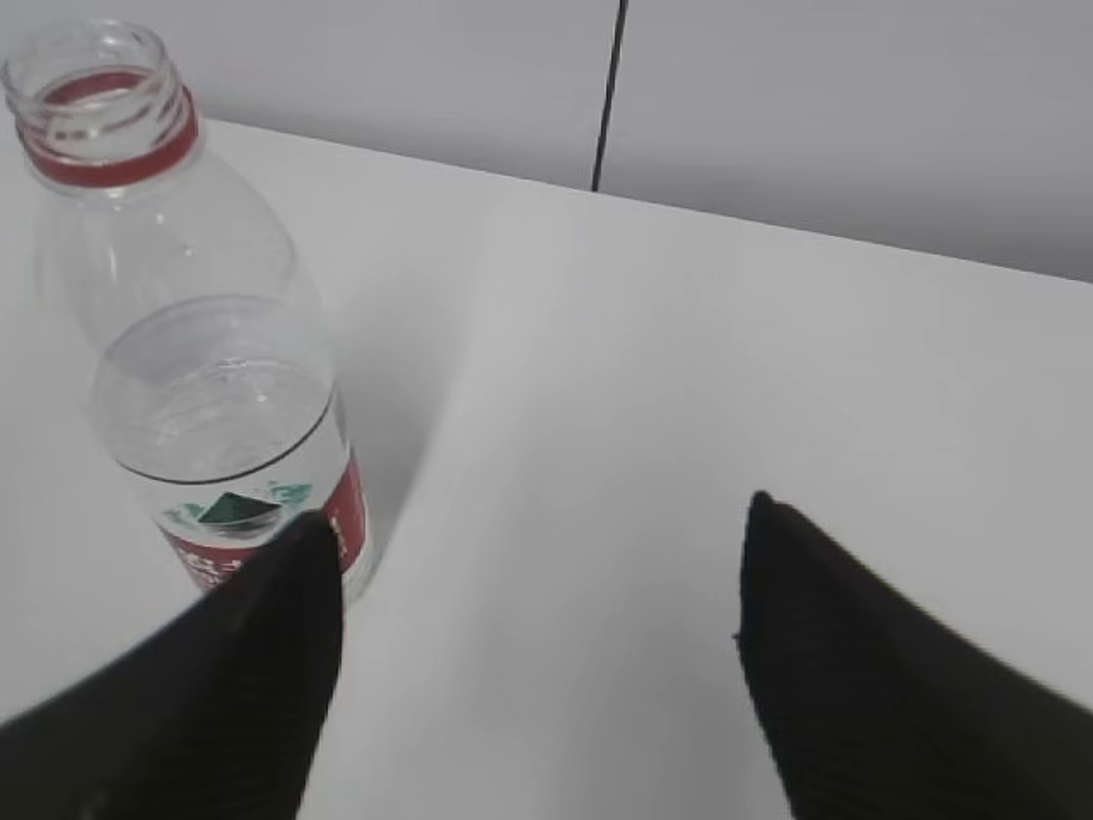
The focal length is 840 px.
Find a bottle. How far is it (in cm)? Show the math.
Location: (198, 340)
Edge pixels: (94, 349), (303, 275)
Apparent size = √((303 − 94)² + (349 − 275)²) = 222 px
Actual size ≈ 5.1 cm
Distance = focal length × actual size / apparent size = 840 × 5.1 / 222 = 19.3 cm
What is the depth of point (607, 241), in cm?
45.9
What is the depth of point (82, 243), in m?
0.181
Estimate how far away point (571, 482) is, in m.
0.368
